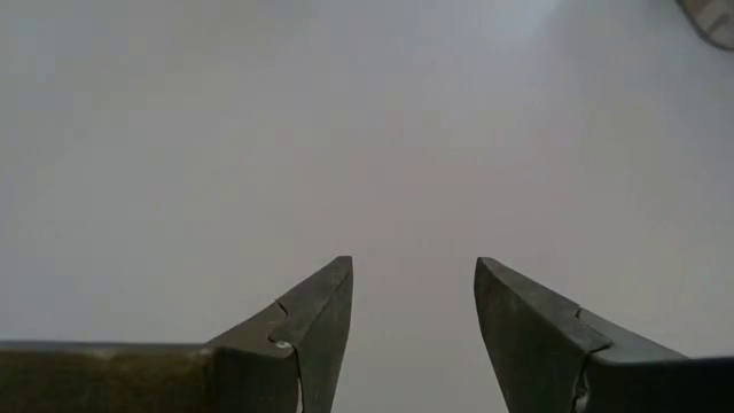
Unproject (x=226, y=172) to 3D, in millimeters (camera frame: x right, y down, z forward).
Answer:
(-90, -24, 233)

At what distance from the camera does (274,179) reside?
0.234 m

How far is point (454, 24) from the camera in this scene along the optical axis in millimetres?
299

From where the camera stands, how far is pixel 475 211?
9.47 inches

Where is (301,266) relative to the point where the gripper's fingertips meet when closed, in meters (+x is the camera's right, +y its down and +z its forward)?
(-0.050, 0.014, 0.107)

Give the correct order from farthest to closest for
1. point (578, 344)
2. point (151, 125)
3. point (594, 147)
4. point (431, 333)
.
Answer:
1. point (594, 147)
2. point (151, 125)
3. point (431, 333)
4. point (578, 344)

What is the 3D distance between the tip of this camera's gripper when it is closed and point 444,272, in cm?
12.1

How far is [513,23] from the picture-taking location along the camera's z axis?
306 mm

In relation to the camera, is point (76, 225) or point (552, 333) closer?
point (552, 333)

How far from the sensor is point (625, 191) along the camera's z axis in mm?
258

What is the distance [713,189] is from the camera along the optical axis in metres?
0.267

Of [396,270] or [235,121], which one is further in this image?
[235,121]

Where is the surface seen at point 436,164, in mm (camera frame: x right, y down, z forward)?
(44, -31, 250)

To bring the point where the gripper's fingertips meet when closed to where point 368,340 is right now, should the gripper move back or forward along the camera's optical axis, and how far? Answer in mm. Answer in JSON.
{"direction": "forward", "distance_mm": 96}

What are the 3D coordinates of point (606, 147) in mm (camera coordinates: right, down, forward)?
(173, -46, 270)

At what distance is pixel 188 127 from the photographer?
0.241 metres

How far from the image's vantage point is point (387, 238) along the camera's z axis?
228 mm

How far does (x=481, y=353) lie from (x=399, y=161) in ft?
0.419

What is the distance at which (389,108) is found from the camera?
0.263 metres

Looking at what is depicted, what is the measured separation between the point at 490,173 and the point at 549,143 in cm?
5.5

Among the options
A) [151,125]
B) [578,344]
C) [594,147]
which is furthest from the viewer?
[594,147]

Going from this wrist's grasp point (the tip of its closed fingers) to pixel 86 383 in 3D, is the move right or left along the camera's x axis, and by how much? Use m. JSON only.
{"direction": "left", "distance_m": 0.037}

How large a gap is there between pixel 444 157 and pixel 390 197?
4.9cm

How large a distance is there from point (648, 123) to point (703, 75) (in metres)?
0.083

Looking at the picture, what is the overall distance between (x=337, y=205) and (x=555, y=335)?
17.7 centimetres

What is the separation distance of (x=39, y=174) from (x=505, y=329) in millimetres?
270

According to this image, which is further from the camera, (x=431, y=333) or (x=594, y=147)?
(x=594, y=147)
